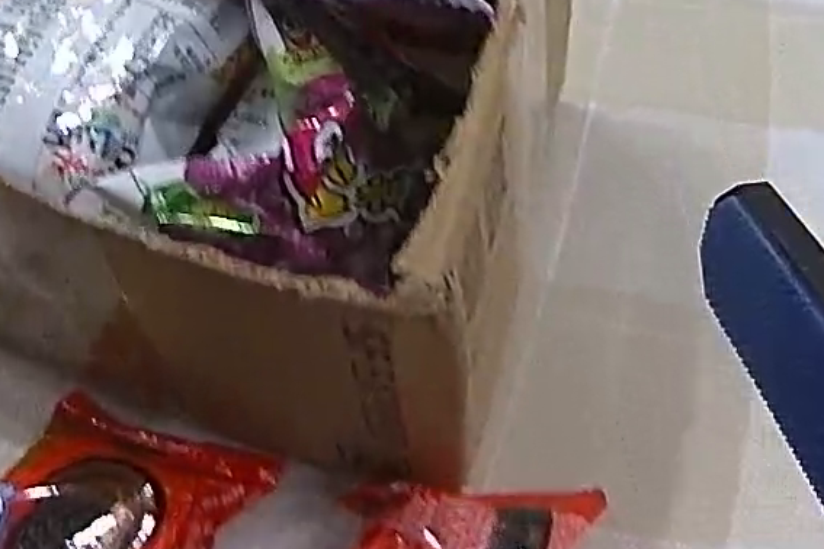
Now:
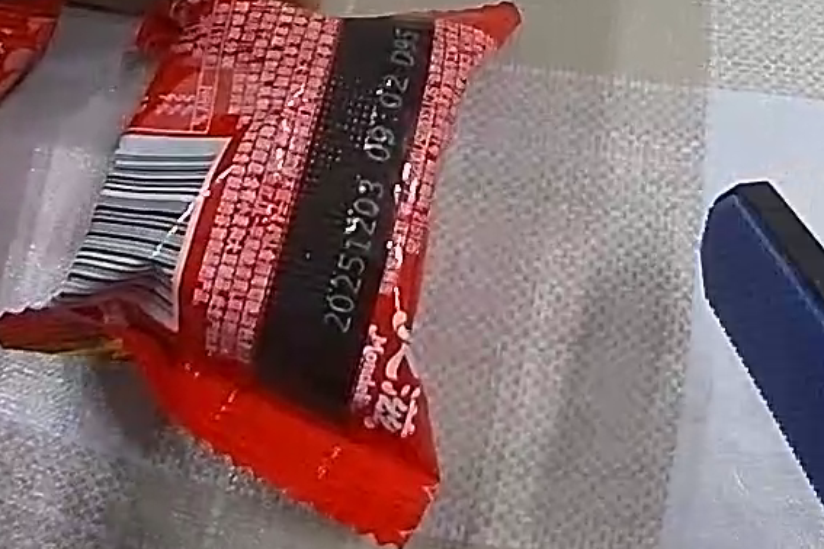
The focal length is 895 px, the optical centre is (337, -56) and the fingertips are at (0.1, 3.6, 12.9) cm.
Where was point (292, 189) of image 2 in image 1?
out of view
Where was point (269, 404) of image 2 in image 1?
out of view
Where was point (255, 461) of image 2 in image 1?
out of view
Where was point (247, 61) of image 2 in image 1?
[435, 538]
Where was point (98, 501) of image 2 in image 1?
out of view
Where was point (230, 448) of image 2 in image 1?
out of view
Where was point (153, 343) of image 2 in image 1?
out of view
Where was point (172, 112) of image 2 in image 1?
out of view
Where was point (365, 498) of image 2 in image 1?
out of view
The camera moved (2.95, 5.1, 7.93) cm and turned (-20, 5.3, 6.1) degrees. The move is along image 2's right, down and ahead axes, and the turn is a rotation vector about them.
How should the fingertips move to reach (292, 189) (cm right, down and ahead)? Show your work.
Match in image 1: out of view, so can't triangulate
Estimated depth ≈ 12.2 cm
Right of the camera = (x - centre x) · depth / focal length = (292 - 337) · 12.2 / 895 = -0.6 cm
Down from the camera = (y - centre y) · depth / focal length = (189 - (-56)) · 12.2 / 895 = 3.3 cm
From the fingertips = (right, down, depth) - fingertips = (-0.6, 3.3, 12.2) - (0.1, 3.6, 12.9) = (-0.7, -0.3, -0.7) cm
Between the fingers? yes
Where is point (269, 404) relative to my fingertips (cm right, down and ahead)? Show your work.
Match in image 1: out of view, so can't triangulate
Estimated depth ≈ 11.7 cm
Right of the camera ≈ -1.0 cm
Down from the camera ≈ 6.7 cm
From the fingertips = (right, down, depth) - fingertips = (-1.0, 6.7, 11.7) - (0.1, 3.6, 12.9) = (-1.1, 3.1, -1.2) cm
Between the fingers? no
